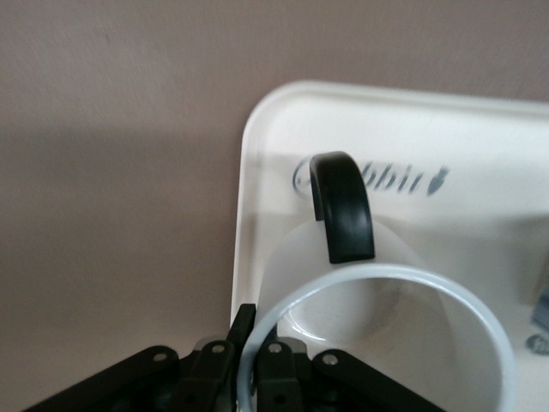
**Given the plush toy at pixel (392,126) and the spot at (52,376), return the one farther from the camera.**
Plush toy not found.

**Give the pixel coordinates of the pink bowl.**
Not in the image.

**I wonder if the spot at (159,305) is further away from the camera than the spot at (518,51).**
Yes.

